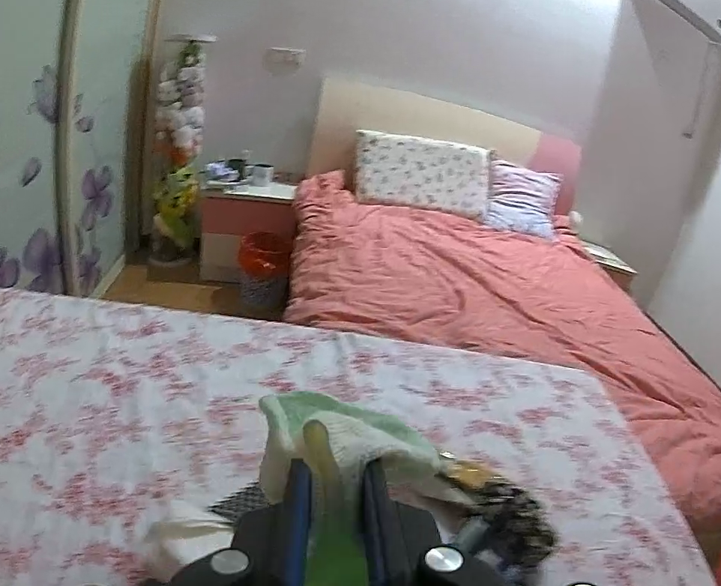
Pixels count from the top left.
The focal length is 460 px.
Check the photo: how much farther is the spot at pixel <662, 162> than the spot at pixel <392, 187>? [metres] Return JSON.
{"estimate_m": 0.41}
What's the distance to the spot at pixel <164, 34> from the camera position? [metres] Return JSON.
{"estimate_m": 1.86}
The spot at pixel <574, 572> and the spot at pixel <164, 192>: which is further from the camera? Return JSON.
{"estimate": "spot at pixel <164, 192>"}
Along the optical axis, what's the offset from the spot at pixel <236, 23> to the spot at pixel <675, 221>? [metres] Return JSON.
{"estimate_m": 0.75}
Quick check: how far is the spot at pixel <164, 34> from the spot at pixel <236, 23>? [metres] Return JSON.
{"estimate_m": 0.35}
